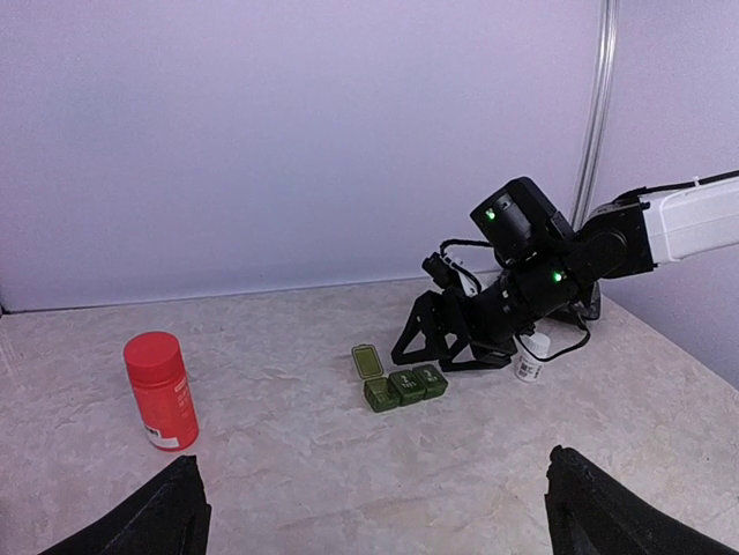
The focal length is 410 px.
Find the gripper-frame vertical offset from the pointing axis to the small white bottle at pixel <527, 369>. down 22.5 centimetres
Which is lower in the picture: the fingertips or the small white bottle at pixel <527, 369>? the fingertips
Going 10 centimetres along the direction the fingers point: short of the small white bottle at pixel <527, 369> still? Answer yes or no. yes
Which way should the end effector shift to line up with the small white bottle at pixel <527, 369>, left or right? right
